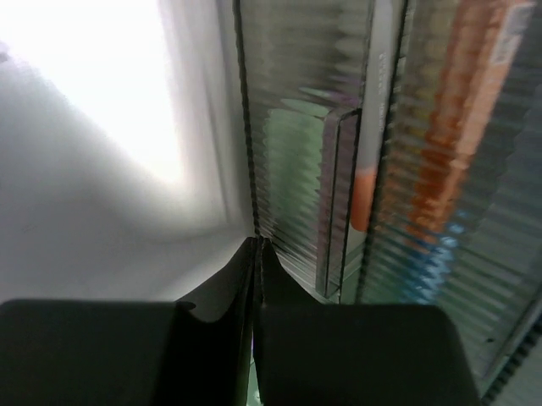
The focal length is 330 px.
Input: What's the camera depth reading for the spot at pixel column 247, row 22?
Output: 107 mm
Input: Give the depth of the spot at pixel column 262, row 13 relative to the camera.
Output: 102 mm
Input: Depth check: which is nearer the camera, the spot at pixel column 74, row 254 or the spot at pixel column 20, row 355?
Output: the spot at pixel column 20, row 355
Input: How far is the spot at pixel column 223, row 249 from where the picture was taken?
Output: 164 mm
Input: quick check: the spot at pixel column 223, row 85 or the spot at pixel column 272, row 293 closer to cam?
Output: the spot at pixel column 272, row 293
